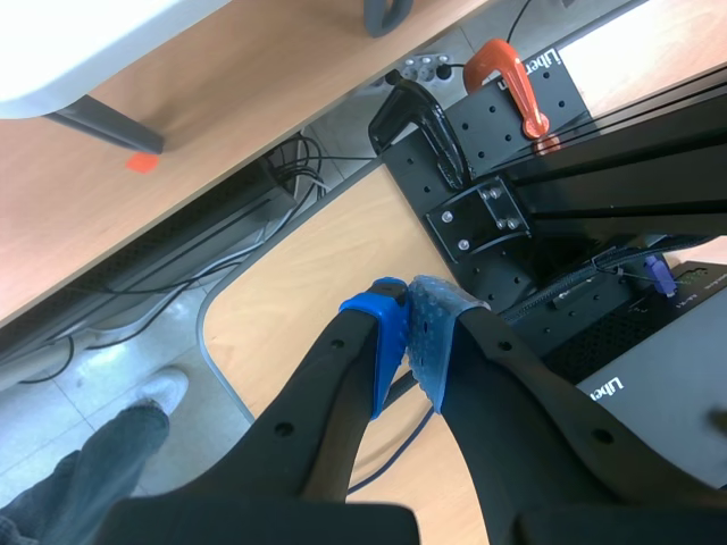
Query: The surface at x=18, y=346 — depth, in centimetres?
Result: 60.7 centimetres
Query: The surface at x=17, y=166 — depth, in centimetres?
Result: 40.2 centimetres
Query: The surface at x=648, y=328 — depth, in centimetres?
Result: 38.6 centimetres
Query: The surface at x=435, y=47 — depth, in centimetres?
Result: 113.5 centimetres
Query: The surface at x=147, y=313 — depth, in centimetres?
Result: 118.0 centimetres
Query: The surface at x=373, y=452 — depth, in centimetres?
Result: 45.0 centimetres
